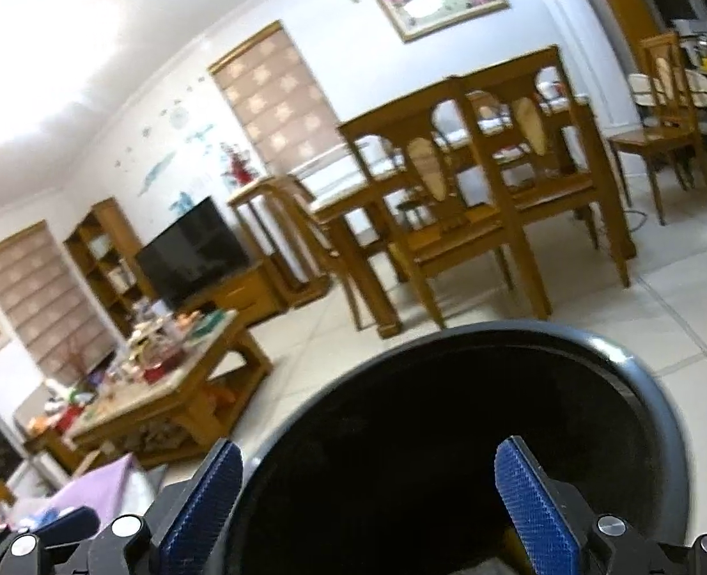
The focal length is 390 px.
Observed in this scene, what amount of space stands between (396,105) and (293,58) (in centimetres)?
247.3

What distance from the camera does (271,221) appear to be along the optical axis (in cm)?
347.1

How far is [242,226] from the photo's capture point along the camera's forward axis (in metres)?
3.165

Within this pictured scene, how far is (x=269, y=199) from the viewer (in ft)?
10.404

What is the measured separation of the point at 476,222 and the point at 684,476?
51.83 inches

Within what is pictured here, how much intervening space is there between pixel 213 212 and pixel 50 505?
313.7 centimetres

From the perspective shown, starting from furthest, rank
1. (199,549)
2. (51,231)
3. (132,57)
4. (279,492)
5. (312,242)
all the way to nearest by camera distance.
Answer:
1. (51,231)
2. (132,57)
3. (312,242)
4. (279,492)
5. (199,549)

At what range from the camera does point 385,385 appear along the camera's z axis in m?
0.291

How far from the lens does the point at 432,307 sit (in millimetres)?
1429

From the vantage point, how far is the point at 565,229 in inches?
83.05

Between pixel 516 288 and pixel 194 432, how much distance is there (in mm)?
1715

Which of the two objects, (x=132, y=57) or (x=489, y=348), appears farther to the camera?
(x=132, y=57)

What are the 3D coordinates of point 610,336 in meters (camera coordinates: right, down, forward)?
(0.901, 0.142, 1.176)

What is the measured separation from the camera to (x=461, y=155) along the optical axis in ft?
4.407

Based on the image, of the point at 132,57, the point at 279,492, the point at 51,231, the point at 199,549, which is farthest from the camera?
the point at 51,231

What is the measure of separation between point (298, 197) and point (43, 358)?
316.6 centimetres

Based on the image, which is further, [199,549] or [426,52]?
[426,52]

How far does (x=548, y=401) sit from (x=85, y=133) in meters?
4.637

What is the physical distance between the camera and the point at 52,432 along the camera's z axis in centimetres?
230.8

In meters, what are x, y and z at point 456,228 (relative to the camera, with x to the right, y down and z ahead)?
(0.359, -0.213, 1.359)

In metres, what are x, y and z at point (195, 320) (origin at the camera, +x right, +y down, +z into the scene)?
(-0.925, 0.174, 2.202)

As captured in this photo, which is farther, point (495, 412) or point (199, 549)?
point (495, 412)

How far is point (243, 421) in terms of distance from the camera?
1967 millimetres
